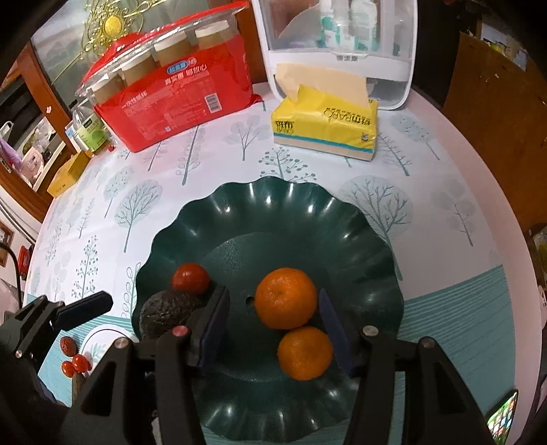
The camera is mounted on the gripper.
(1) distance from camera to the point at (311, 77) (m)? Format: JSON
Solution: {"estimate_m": 0.213}
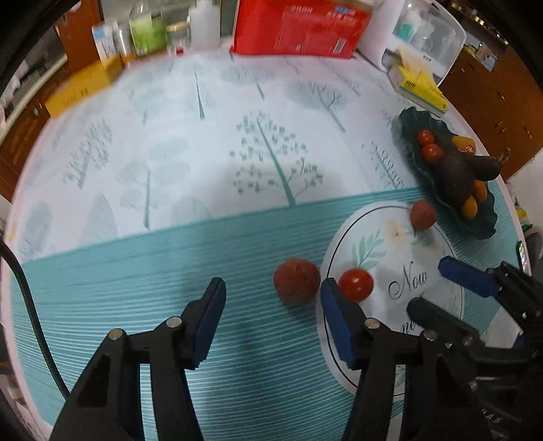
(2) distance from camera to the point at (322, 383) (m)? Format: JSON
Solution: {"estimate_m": 0.123}
